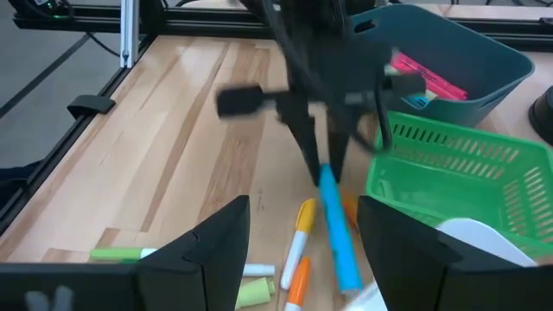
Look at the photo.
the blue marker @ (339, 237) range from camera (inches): 8.7
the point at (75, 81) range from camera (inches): 70.0
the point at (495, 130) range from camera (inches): 13.6
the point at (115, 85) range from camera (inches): 16.3
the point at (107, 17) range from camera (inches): 20.5
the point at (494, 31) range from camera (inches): 18.8
